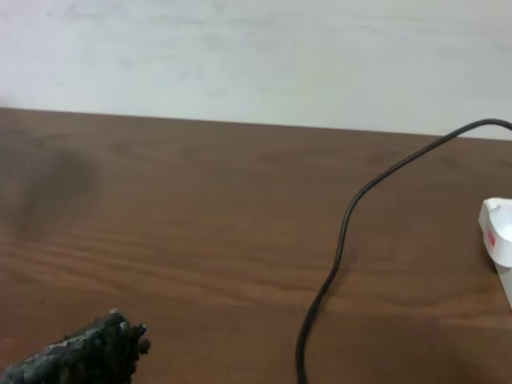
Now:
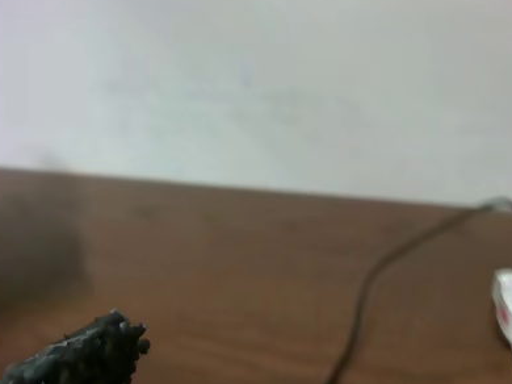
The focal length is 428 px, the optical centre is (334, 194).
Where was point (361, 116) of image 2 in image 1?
[341, 40]
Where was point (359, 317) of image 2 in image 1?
[342, 245]
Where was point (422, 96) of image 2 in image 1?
[406, 17]
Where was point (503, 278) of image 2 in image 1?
[490, 203]
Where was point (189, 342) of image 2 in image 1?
[166, 275]
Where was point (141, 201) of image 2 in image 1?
[108, 136]
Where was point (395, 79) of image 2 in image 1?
out of view
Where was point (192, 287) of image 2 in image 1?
[166, 220]
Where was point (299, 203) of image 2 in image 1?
[278, 135]
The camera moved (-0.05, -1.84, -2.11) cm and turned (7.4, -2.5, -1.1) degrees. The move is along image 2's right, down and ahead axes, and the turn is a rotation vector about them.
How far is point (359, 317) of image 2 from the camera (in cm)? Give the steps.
Match in image 1: (342, 245)
Lens distortion: small
Corrected for the turn = (342, 245) rotated by (-7.4, 2.5, 1.1) degrees = (360, 303)
Parallax in y = 303 - 317 = -14 px
Pixels from centre = 303 - 194 = 109 px
Depth = (focal length * move down - pixels from centre * move ahead) / parallax = (428 * (-1.84) - 109 * (-2.11)) / (-14) = (-787.52 - (-229.99)) / (-14) = -557.53 / (-14) = 39.8 cm
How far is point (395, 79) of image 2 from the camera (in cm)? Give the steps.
Match in image 1: out of view, so can't triangulate
Depth ≈ 57.1 cm
